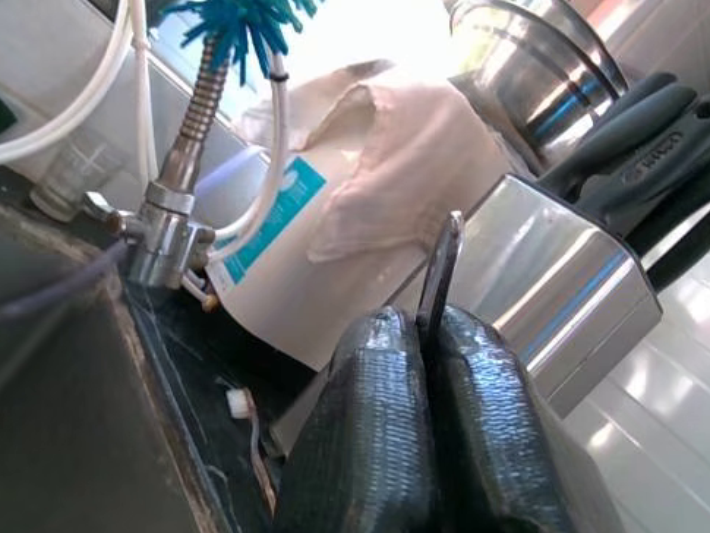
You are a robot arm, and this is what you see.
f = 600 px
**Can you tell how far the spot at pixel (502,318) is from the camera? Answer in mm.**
324 millimeters

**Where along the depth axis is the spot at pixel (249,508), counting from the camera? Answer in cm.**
30.7 centimeters

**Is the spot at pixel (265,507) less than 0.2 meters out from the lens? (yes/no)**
no

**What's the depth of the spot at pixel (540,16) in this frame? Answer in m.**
0.461 meters

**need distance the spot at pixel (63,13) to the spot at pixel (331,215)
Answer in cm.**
22.5 centimeters

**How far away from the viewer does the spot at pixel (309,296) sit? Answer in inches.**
16.8 inches

